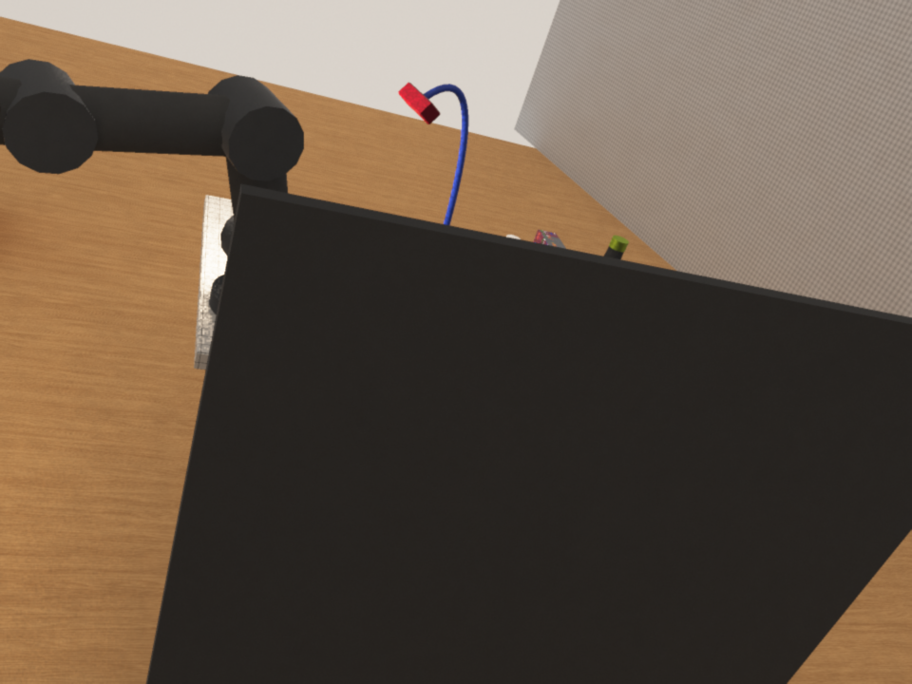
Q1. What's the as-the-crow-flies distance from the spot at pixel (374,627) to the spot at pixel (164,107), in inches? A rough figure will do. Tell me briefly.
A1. Around 28 inches, point to point.

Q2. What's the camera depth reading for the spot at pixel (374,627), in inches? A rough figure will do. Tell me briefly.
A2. 41 inches.

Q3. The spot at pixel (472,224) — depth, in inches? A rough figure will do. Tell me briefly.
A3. Roughly 175 inches from the viewpoint.

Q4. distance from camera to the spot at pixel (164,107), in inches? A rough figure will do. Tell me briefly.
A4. Looks like 41 inches.

